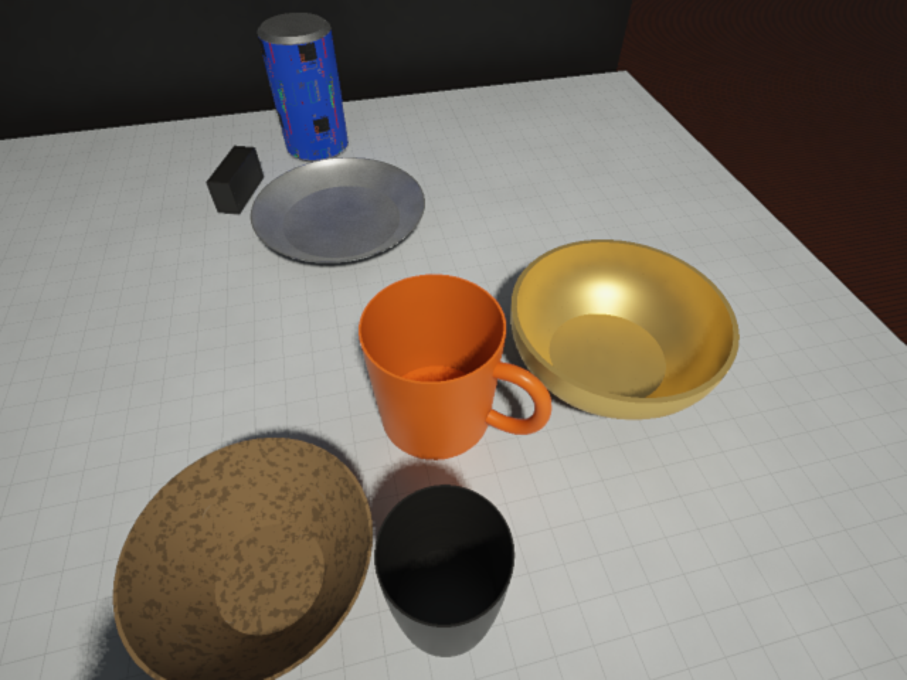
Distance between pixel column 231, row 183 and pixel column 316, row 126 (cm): 10.7
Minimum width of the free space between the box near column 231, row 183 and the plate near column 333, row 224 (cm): 2.0
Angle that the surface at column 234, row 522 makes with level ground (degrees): 54
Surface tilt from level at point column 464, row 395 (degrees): 87
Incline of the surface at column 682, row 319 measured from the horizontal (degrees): 50
